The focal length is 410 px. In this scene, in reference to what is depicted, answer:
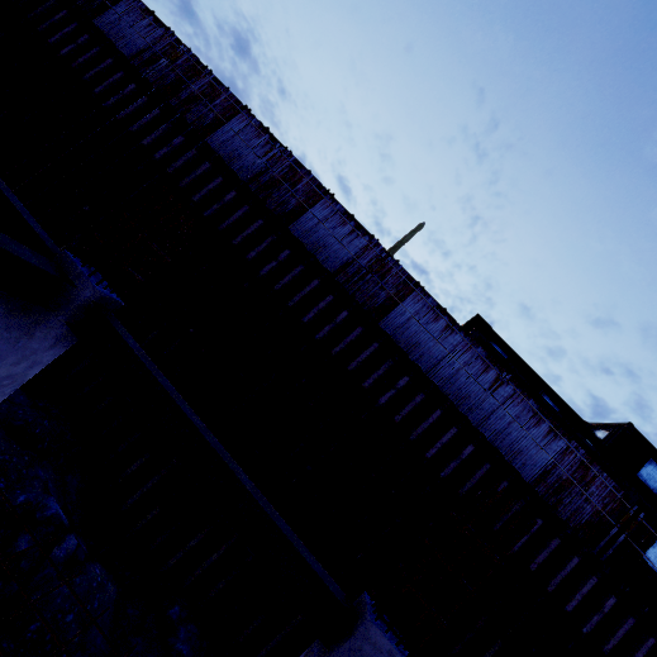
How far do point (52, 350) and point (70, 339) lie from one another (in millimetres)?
210

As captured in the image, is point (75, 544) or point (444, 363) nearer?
point (75, 544)

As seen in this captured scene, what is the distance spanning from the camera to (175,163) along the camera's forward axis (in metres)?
10.1

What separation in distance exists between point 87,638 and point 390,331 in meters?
9.10

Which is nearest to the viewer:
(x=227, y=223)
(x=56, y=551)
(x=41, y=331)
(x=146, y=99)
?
(x=41, y=331)

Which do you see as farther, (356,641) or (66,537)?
(66,537)

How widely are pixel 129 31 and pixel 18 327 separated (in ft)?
46.4

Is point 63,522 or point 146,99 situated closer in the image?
point 63,522

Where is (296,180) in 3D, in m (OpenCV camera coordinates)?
(-0.96, -4.59, 12.74)

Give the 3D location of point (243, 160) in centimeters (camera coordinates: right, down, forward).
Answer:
(-263, -526, 1289)

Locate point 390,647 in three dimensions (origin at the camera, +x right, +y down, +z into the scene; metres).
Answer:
(0.59, 3.00, 3.71)

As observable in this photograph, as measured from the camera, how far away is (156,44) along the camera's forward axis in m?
13.8

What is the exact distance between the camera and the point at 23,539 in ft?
19.4

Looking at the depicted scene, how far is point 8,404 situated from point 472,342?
10928mm

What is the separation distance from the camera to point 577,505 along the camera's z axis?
417 inches

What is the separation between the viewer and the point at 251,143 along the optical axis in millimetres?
13026

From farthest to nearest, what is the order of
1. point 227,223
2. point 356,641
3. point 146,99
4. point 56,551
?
1. point 146,99
2. point 227,223
3. point 56,551
4. point 356,641

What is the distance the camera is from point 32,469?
268 inches

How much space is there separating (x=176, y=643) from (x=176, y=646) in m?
0.04

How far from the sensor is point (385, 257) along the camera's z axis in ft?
39.9

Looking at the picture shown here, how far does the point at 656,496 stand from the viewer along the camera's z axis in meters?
12.9

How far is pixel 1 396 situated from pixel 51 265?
5.89 feet

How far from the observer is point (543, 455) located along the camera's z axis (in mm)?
10873
